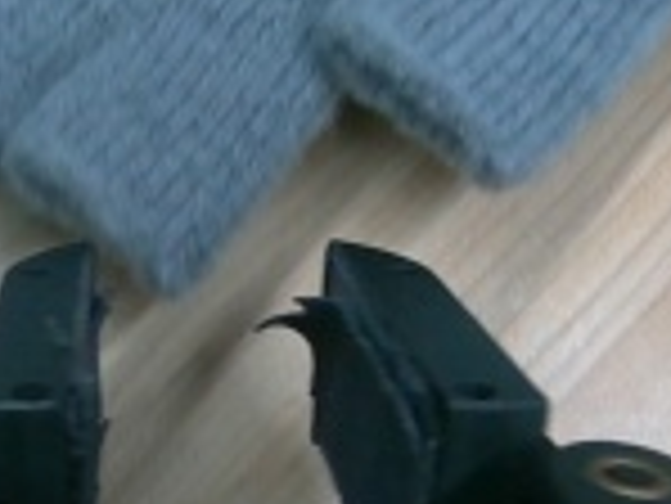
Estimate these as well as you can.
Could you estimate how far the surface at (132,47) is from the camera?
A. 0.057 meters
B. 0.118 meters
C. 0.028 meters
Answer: B
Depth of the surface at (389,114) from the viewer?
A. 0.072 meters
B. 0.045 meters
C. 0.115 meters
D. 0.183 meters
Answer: C
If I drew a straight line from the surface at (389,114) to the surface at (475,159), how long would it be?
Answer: 0.012 meters
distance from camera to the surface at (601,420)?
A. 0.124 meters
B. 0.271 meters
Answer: A
